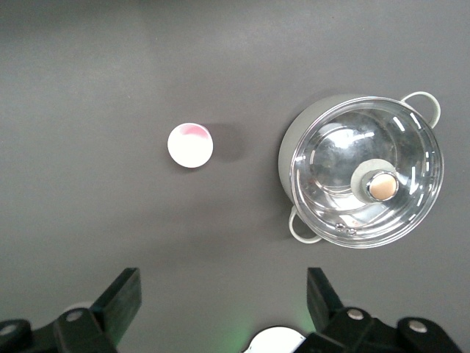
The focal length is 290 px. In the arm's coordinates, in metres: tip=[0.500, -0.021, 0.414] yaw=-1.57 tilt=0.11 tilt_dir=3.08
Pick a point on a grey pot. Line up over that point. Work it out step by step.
Grey pot: at (288, 154)
Going straight down, the gripper lands at: (231, 160)
Offset right in the picture ≈ 0.099 m
Offset up in the picture ≈ 0.024 m
Picture right, in the arm's axes = (cos(yaw), sin(yaw)) = (cos(-1.57), sin(-1.57)) = (0.001, -1.000)
Picture up, in the arm's axes = (-sin(yaw), cos(yaw)) = (1.000, 0.001)
Move = offset right · picture right + offset up · picture up = 0.099 · (0.001, -1.000) + 0.024 · (1.000, 0.001) = (0.024, -0.099) m
New position = tip + move = (0.500, -0.021) + (0.024, -0.099) = (0.524, -0.120) m
Distance to move = √(0.024² + (-0.099)²) = 0.102 m
Lined up before the move (within 0.02 m)? 0.102 ≥ 0.02, so no
